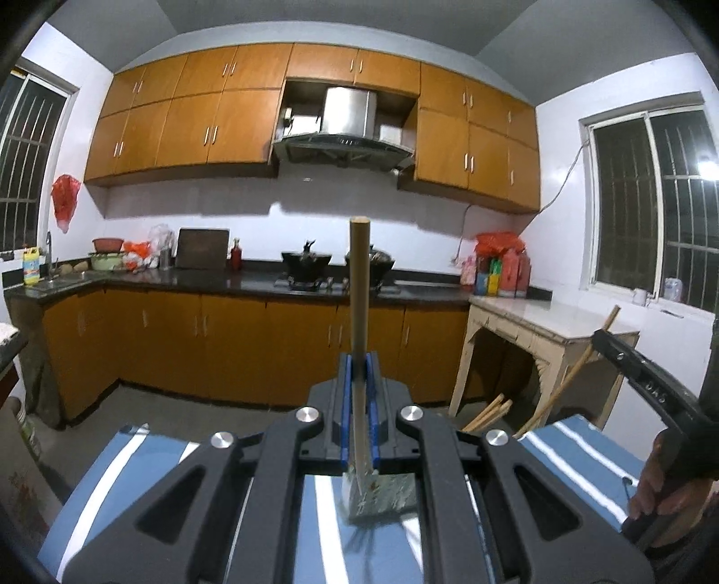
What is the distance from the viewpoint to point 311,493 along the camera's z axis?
388mm

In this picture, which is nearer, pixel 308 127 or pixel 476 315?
pixel 476 315

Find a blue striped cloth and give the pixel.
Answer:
[580,454]

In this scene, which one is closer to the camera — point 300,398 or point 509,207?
point 300,398

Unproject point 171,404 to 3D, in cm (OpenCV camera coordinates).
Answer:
(-120.9, 71.8, 137.2)

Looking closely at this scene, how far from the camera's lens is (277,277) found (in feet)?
5.740

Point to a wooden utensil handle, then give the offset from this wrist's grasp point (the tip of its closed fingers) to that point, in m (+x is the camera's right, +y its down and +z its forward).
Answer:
(360, 288), offset (0.001, -0.037, -0.033)

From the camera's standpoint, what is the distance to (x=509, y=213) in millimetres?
2164

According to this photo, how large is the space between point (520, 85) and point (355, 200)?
1.831 meters

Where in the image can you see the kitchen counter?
(252, 281)

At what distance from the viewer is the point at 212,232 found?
1806 millimetres

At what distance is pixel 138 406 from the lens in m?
1.224

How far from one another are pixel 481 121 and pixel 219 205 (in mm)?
2074

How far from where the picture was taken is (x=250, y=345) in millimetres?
1452

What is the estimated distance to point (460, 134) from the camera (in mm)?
1626

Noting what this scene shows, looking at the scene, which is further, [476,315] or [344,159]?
[344,159]

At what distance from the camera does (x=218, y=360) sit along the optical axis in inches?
56.59

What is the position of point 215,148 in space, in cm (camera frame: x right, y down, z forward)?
(-90.3, -91.2, 139.4)

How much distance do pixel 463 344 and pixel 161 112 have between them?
2645mm

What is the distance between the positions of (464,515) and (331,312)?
4.802 feet
